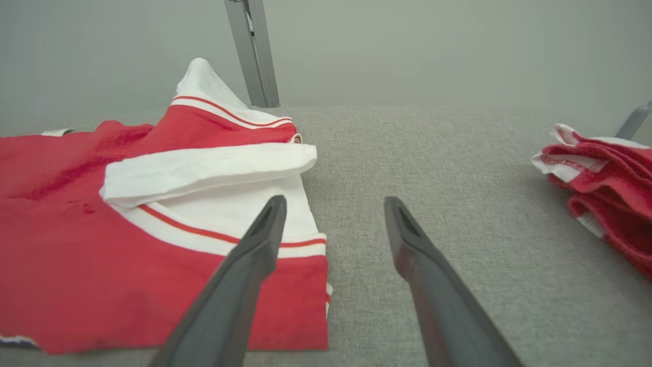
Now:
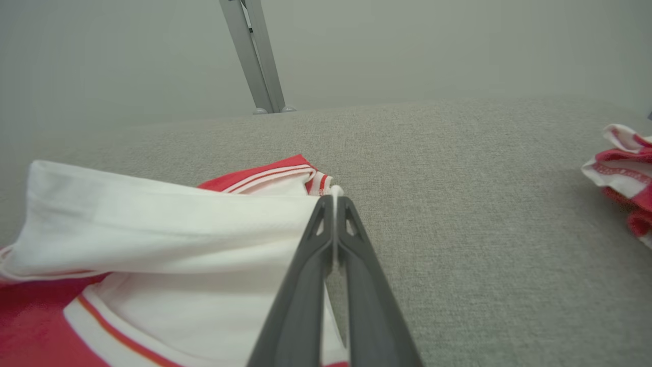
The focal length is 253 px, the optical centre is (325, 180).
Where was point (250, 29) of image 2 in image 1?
[252, 33]
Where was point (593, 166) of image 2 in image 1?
[541, 158]
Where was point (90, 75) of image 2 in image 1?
[90, 61]
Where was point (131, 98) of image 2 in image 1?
[129, 87]
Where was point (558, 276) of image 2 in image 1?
[506, 242]
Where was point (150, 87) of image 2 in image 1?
[149, 78]
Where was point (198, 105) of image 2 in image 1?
hidden
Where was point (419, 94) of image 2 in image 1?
[406, 104]
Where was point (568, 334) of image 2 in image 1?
[510, 285]
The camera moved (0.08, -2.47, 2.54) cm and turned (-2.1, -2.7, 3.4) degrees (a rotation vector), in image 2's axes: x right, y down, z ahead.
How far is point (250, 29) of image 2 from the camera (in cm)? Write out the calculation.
In image 1: (252, 33)
Lens distortion: small
Corrected for the turn = (252, 33) rotated by (2.1, 2.7, -3.4) degrees = (254, 27)
Disparity in x = 254 - 250 = 4 px, too small to triangulate
Estimated depth ~ 51.2 cm
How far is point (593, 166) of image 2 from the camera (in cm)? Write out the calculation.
In image 1: (541, 158)
Lens distortion: too large to triangulate
Estimated depth ~ 15.2 cm
